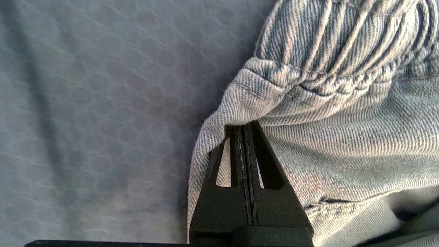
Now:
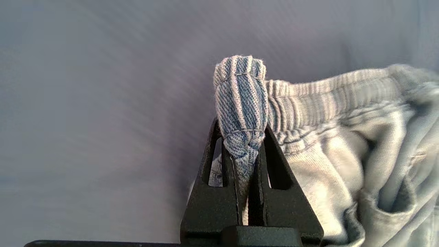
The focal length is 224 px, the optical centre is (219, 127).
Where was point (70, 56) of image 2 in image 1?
out of view
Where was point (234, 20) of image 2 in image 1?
out of view
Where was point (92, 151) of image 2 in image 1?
out of view
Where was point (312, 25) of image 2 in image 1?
out of view
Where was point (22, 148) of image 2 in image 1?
out of view
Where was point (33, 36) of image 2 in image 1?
out of view
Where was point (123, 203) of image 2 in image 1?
out of view
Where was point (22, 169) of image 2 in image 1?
out of view
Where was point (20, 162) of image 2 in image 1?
out of view
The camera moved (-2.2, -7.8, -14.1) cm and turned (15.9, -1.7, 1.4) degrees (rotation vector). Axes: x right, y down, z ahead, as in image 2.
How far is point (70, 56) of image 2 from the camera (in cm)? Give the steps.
Match in image 1: out of view, so can't triangulate
Depth by eye ≈ 17.7 cm
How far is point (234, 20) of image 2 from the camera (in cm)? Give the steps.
Match in image 1: out of view, so can't triangulate
Depth by eye ≈ 21.3 cm
